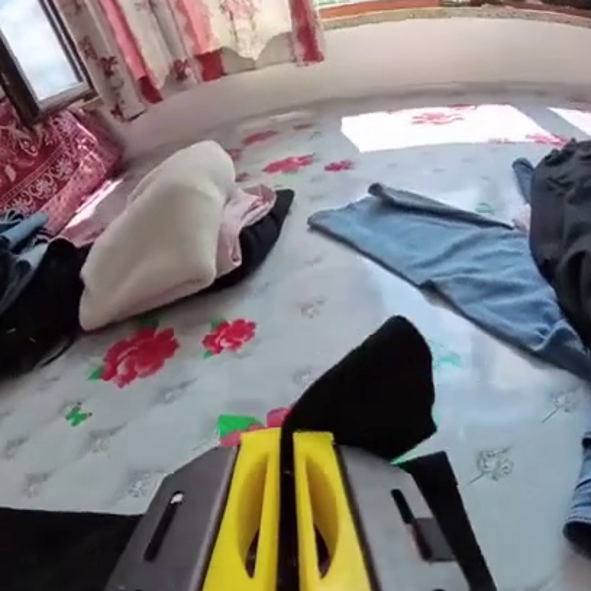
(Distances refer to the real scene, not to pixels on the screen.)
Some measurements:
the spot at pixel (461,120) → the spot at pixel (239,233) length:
97 centimeters
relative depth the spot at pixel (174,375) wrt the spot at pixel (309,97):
-112 centimeters
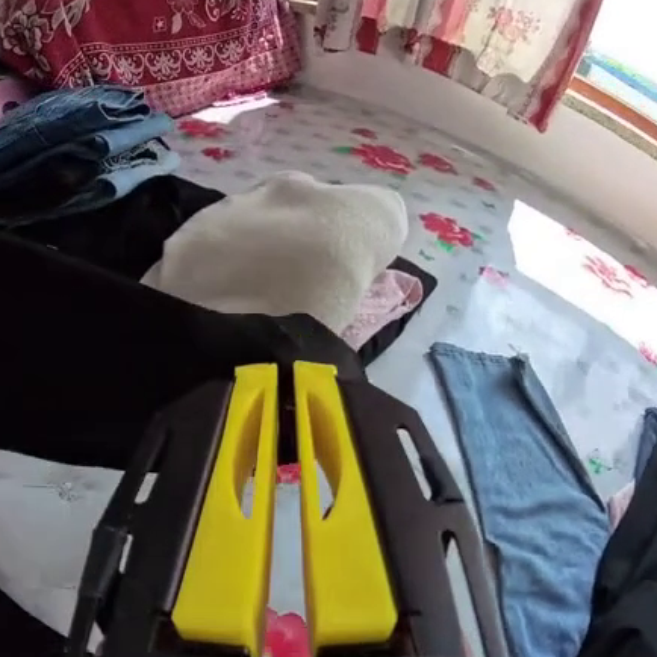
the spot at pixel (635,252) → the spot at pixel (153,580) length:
175 centimeters
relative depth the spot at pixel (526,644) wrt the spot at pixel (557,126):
-89 centimeters
